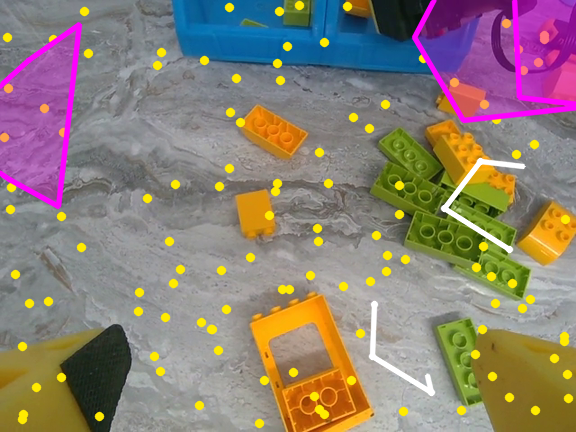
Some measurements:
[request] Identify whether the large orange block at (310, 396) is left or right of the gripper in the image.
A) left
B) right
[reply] B) right
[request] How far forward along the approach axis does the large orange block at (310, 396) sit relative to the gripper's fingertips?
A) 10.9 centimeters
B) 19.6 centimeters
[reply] A) 10.9 centimeters
